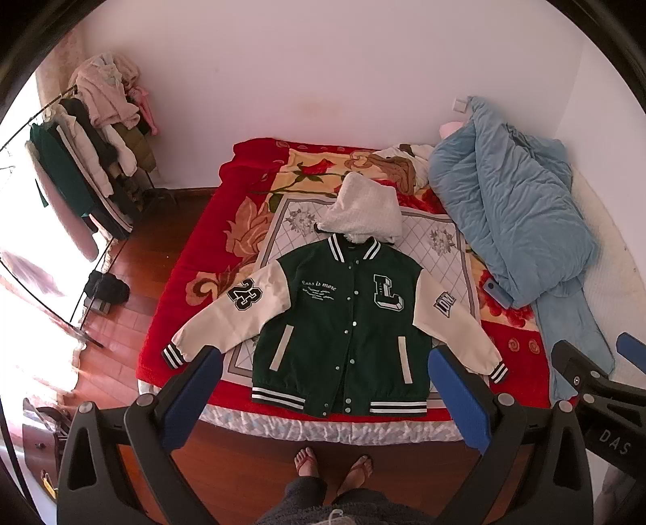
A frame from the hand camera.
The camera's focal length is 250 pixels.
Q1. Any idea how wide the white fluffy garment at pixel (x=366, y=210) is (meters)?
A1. around 0.253 m

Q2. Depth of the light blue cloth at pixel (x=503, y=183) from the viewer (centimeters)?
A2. around 82.2 cm

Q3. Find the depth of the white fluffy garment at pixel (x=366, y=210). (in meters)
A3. around 0.833 m

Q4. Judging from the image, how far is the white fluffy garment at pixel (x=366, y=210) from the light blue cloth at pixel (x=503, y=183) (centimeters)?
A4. around 66.1 cm

